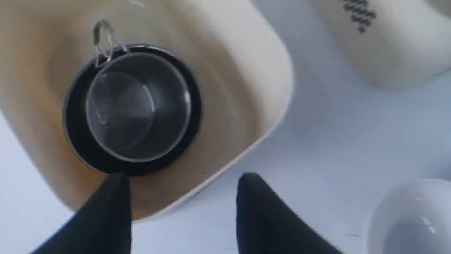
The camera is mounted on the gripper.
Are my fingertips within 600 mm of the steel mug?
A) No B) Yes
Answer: B
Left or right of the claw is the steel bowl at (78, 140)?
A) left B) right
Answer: A
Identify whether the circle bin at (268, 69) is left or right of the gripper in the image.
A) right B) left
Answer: A
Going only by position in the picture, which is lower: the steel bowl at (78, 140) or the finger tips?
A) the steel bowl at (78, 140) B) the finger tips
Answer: B
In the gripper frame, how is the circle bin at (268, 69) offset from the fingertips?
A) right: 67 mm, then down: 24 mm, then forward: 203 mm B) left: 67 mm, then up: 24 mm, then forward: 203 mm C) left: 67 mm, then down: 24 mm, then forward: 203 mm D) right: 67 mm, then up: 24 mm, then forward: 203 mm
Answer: A
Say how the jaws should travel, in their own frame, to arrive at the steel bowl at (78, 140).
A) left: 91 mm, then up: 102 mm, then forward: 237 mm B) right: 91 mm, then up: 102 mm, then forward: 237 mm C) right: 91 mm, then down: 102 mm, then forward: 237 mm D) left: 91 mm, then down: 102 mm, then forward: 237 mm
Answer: D
